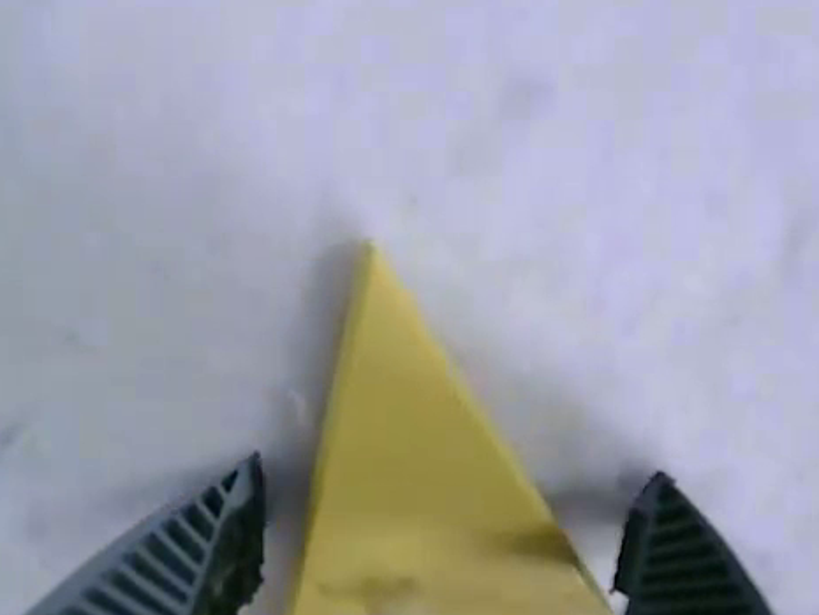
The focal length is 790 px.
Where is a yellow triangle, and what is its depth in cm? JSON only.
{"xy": [442, 587], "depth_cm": 11.8}
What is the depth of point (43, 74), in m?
0.10
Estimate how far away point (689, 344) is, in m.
0.11
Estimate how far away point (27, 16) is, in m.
0.10
